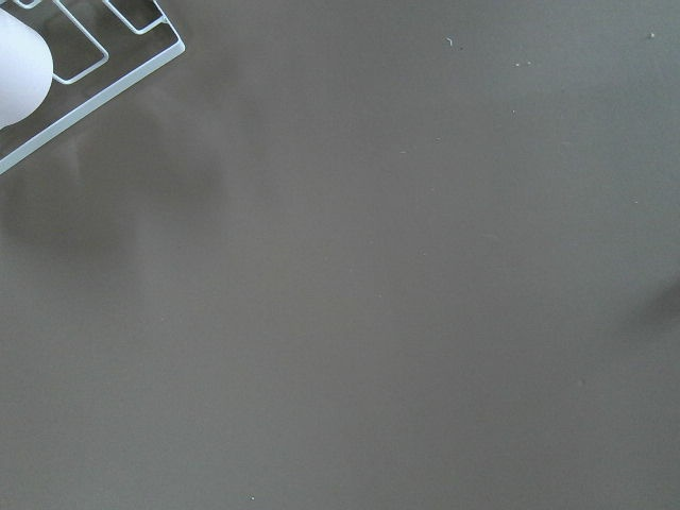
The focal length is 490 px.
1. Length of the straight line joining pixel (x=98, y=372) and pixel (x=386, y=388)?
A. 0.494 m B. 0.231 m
B
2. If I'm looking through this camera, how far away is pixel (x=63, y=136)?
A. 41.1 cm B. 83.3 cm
A
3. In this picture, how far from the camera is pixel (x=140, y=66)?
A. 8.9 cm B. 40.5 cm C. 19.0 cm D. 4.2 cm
B
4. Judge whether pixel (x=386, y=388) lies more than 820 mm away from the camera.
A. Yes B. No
B
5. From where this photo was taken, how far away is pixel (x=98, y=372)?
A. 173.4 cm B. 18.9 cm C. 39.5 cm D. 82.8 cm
C
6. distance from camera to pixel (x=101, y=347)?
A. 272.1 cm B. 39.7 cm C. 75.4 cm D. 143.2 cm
B
